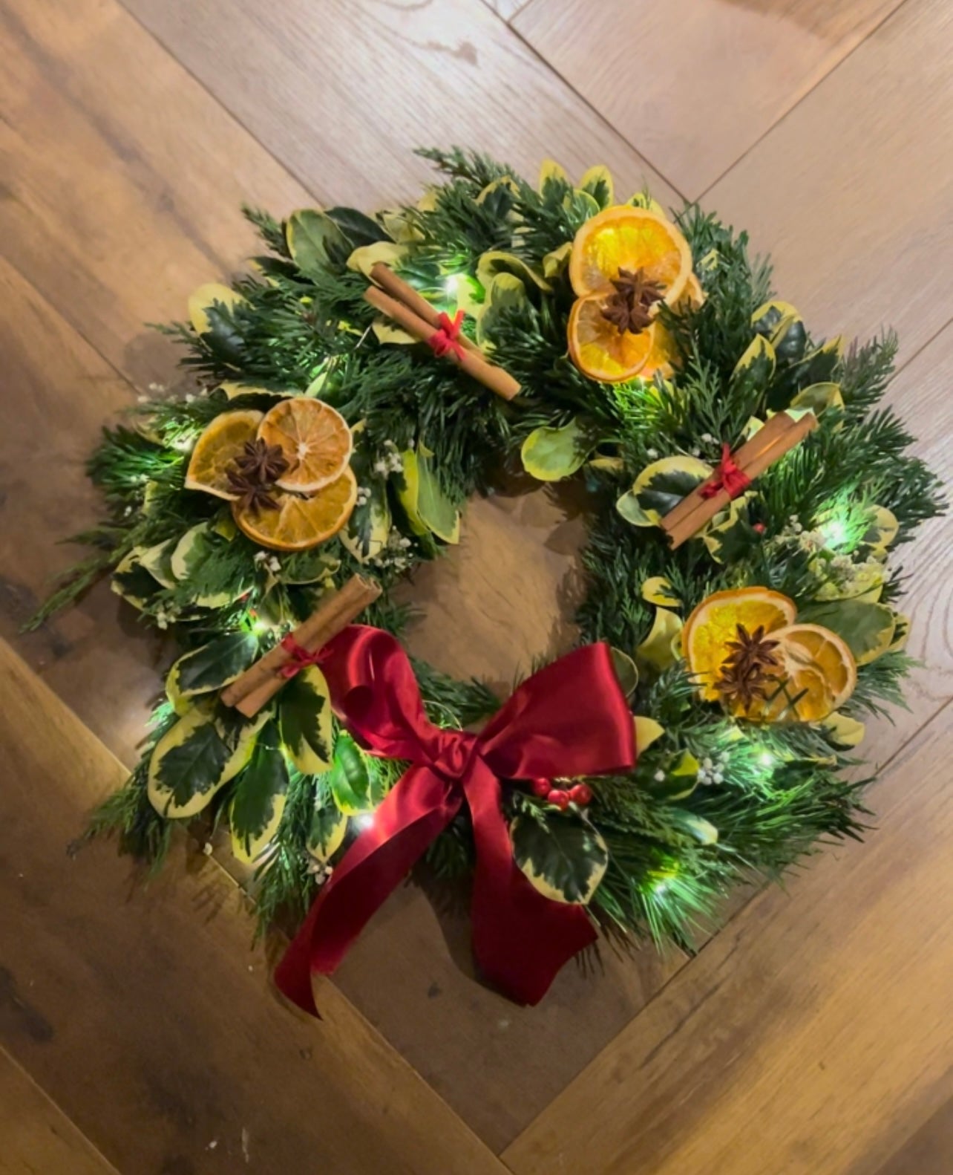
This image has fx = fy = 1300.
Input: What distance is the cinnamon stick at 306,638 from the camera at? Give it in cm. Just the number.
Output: 62.0
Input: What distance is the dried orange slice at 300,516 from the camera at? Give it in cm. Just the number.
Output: 63.5
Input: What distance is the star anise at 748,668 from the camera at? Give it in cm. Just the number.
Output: 62.2
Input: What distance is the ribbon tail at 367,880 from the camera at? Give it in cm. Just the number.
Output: 65.0
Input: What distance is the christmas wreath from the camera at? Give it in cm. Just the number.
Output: 66.7
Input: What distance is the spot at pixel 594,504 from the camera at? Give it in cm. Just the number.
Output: 70.5
